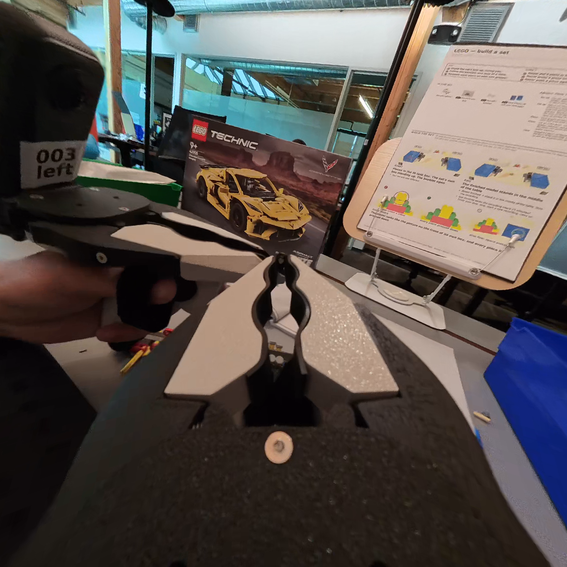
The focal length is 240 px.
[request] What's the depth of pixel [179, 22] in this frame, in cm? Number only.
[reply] 467.1
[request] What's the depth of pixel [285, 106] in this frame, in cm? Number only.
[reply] 418.1
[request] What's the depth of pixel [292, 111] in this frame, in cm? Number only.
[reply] 411.9
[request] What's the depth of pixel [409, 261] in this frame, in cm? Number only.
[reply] 216.8
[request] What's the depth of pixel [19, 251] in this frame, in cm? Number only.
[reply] 34.8
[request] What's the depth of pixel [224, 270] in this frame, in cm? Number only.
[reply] 14.2
